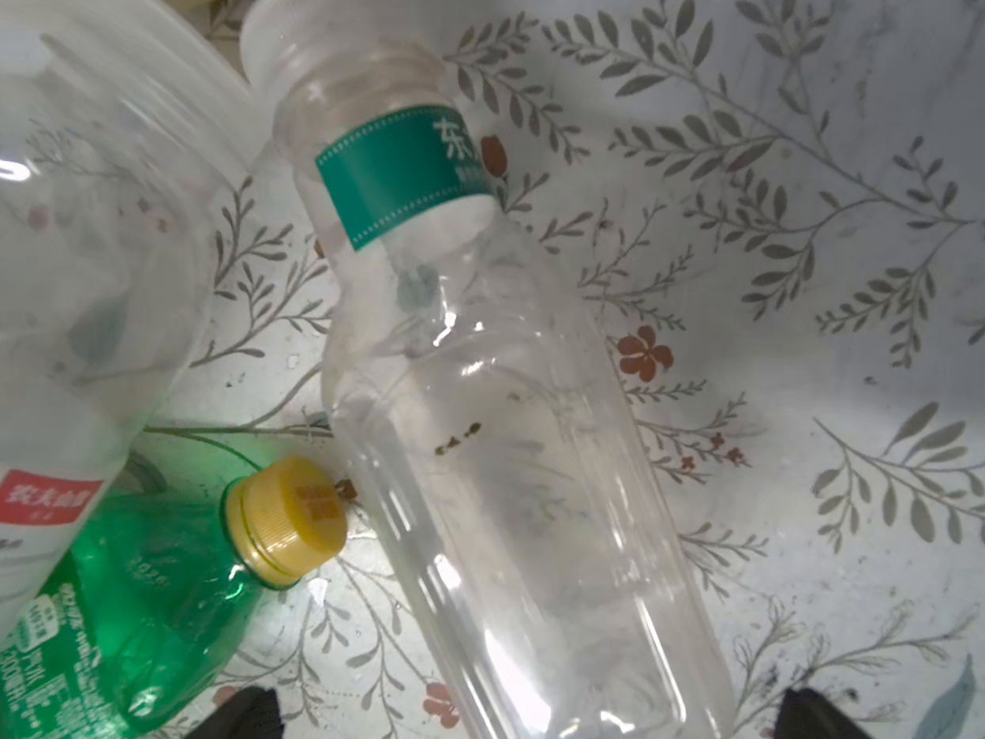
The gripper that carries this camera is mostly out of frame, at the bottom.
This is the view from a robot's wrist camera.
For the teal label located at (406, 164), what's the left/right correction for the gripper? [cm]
Left by 2.3 centimetres.
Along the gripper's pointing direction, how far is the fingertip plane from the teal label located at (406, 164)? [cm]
5.5 centimetres.
